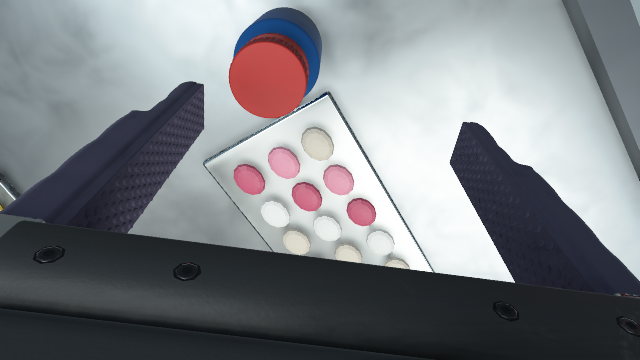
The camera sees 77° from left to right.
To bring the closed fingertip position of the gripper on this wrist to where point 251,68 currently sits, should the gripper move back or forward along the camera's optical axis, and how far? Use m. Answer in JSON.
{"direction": "forward", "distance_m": 0.031}

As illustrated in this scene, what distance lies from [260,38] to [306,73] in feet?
0.111

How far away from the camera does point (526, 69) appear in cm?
34.1

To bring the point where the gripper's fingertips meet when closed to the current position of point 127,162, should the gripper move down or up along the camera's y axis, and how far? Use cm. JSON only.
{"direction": "down", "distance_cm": 2.3}

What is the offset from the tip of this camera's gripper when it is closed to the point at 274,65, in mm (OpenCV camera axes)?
(-32, -39, 30)

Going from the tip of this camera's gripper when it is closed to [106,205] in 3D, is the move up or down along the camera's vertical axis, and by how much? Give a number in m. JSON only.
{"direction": "down", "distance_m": 0.035}

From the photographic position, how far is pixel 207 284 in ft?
0.230

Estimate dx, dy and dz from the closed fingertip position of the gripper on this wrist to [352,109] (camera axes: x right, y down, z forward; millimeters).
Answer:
(23, -35, 156)

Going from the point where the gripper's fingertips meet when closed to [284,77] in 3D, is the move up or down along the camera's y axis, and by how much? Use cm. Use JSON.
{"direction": "up", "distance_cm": 3.2}

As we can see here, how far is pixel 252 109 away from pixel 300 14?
0.103 metres

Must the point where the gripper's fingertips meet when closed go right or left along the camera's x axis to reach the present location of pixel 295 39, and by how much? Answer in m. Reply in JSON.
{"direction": "left", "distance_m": 0.022}

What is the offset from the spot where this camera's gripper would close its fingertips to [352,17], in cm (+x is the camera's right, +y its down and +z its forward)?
(2.0, -10.2, 11.9)

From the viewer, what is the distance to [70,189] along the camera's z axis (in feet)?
0.347

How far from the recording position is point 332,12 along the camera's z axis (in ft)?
1.063

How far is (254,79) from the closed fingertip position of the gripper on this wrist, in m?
0.064

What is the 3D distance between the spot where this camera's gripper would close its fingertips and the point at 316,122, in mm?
156

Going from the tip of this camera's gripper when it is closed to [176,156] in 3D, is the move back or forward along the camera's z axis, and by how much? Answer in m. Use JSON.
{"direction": "back", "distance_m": 0.037}

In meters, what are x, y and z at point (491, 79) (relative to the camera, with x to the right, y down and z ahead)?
(0.147, -0.086, 0.346)

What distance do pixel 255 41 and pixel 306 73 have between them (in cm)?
3.5

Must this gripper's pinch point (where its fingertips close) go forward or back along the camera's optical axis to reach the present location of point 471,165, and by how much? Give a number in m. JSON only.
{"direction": "back", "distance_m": 0.023}
